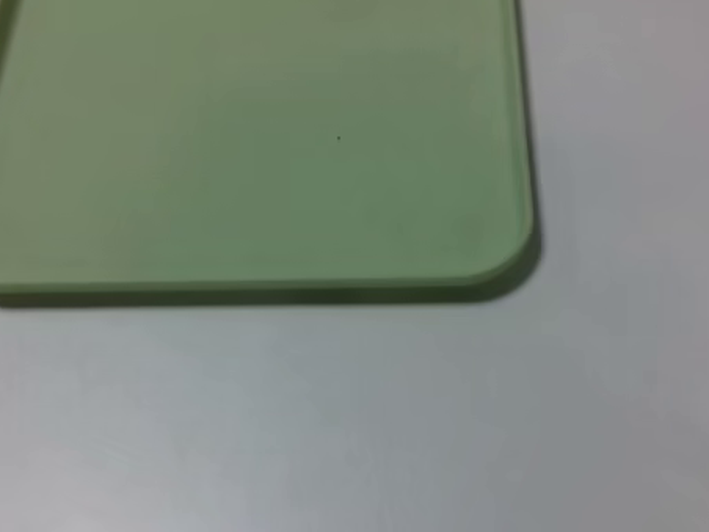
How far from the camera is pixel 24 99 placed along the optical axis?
431 millimetres

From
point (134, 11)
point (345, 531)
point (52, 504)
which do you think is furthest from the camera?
point (134, 11)

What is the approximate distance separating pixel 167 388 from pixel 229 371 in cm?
2.5

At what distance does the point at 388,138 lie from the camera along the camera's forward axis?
412mm

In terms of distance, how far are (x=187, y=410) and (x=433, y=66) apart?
7.51 inches

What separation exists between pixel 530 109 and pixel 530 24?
0.164 ft

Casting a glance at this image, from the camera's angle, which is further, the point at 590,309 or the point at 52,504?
the point at 590,309

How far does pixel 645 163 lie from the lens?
1.319 feet

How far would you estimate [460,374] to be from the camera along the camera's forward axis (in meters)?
0.357

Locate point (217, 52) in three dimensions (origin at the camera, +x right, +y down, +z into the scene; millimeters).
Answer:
(-63, -97, 441)

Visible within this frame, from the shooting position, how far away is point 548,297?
37.2cm

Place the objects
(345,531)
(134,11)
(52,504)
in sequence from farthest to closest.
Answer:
(134,11)
(345,531)
(52,504)

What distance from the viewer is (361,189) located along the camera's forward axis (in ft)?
1.308

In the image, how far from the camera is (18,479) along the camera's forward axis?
34.4 cm

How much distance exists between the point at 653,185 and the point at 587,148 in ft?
0.104

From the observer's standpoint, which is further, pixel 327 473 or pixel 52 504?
pixel 327 473

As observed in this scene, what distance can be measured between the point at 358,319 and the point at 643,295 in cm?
11.1

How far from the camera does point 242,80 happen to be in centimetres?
43.2

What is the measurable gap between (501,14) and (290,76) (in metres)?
0.101

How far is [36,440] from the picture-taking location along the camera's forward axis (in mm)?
351

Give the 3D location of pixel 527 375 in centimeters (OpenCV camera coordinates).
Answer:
(6.5, 4.1, 35.6)

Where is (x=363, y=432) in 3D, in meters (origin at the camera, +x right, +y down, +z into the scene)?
(0.003, 0.061, 0.347)

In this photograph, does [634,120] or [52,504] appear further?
[634,120]
